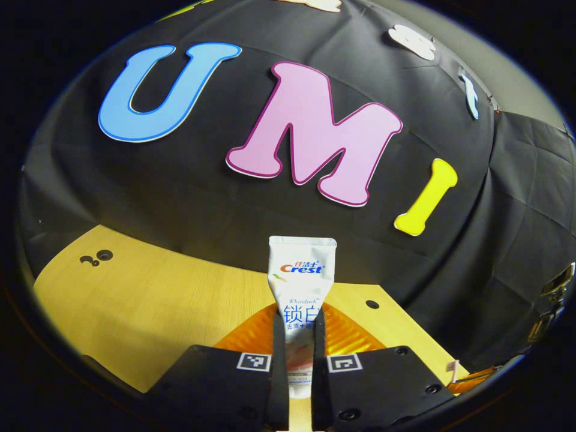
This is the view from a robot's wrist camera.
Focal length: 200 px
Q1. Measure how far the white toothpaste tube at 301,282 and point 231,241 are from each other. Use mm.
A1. 402mm

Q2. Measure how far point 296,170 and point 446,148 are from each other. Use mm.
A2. 489mm

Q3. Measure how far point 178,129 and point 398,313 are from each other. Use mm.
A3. 867mm

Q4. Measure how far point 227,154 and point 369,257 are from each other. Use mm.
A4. 537mm

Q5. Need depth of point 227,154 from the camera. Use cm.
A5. 36.6cm

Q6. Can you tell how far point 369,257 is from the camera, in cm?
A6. 57.6cm

